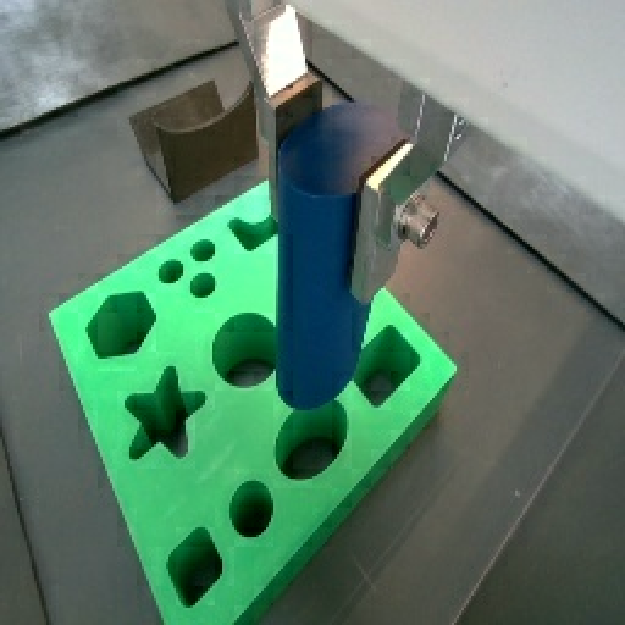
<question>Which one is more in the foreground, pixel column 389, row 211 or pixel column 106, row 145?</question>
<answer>Pixel column 389, row 211.</answer>
